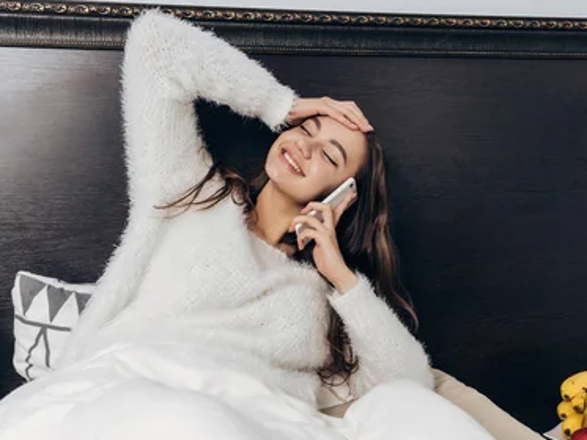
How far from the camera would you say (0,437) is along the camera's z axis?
1.18 m

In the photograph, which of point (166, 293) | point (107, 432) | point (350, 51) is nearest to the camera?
point (107, 432)

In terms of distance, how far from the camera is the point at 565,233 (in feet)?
6.70

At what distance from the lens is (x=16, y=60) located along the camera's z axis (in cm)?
179

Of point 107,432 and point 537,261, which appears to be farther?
point 537,261

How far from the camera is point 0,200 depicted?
1789 mm

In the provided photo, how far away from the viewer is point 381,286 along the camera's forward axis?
1.80m

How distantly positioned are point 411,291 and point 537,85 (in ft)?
2.06

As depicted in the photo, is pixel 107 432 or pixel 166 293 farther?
pixel 166 293

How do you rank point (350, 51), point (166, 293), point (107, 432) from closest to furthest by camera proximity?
point (107, 432), point (166, 293), point (350, 51)

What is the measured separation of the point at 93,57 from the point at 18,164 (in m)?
0.30

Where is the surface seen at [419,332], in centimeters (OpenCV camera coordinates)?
(32, 28, 196)

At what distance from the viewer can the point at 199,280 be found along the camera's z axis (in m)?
1.61

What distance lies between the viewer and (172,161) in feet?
5.49

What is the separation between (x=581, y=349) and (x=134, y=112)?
130cm

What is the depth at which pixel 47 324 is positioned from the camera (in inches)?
66.3

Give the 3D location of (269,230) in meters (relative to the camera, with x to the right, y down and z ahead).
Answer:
(-0.05, 0.02, 1.78)

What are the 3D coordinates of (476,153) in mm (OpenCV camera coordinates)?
(466, -171, 1986)

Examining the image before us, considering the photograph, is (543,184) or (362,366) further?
(543,184)

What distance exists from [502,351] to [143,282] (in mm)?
952

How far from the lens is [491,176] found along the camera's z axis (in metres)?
1.99

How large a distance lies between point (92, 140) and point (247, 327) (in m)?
0.58
